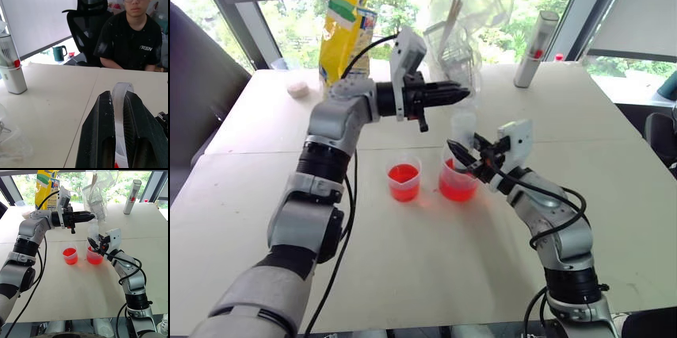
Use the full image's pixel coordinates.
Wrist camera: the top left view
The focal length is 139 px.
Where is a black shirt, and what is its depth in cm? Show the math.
Pixel: (130, 39)
Edge pixels: (100, 36), (161, 46)
Apparent size = sqrt((161 - 100)**2 + (46 - 36)**2) = 62 px
Real size ~ 43.5 cm
Depth = focal length * real size / apparent size = 139 * 43.5 / 62 = 97.5 cm
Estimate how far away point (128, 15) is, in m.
0.84
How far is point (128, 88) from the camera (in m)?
0.09
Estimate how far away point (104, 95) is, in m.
0.09
